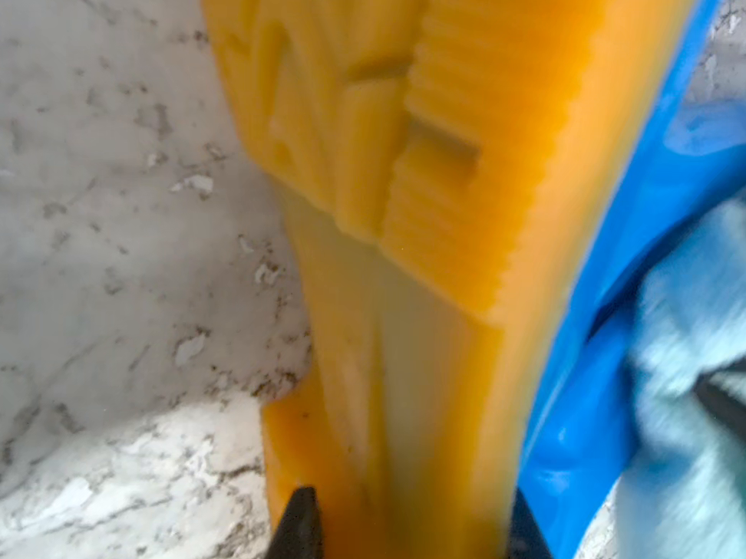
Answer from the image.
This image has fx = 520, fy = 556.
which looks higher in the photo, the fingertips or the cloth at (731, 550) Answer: the fingertips
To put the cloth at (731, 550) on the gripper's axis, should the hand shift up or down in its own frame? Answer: down
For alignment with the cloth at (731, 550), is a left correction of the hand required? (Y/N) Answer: N
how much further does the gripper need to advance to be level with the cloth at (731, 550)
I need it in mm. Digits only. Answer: 38
